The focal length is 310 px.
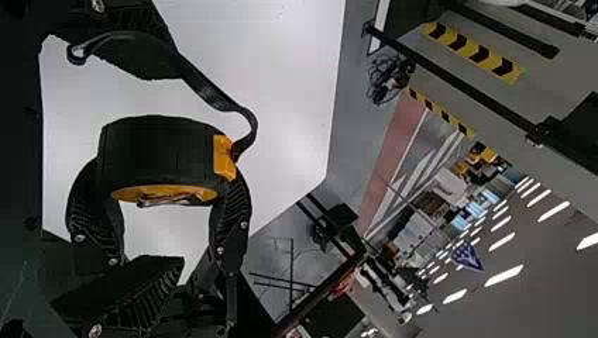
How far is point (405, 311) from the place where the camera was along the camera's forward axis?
140.73 inches

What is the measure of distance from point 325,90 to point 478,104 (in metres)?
2.28

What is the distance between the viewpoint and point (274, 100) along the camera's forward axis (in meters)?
0.60

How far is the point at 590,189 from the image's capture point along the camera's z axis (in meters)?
2.13

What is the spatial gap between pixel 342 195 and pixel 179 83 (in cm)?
383.3

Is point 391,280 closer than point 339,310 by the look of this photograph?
No

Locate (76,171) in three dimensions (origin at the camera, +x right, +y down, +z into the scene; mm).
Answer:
(-305, 5, 416)

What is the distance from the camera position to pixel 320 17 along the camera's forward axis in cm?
53.0

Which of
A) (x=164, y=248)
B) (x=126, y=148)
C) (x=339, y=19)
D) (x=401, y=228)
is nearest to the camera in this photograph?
(x=126, y=148)

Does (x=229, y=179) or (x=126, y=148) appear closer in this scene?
(x=126, y=148)

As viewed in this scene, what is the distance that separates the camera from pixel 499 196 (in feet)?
31.16

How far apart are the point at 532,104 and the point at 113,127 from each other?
2.66 metres

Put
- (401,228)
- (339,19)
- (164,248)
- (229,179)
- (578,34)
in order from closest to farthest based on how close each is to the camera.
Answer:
(229,179)
(339,19)
(164,248)
(578,34)
(401,228)

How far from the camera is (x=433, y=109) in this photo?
284.2cm

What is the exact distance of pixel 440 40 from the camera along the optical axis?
2422mm

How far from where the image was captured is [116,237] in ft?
0.66

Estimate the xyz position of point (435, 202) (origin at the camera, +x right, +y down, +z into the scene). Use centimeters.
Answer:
(451.2, 114.7, 1012.4)

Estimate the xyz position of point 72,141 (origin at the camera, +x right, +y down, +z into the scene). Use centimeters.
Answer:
(-28.7, -3.3, 38.4)

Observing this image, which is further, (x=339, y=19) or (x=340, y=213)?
(x=340, y=213)

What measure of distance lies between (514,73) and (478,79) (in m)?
0.24

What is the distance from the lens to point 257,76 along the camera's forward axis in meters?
0.53

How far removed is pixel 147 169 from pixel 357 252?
1760mm

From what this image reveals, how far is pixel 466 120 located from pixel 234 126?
2.60 m
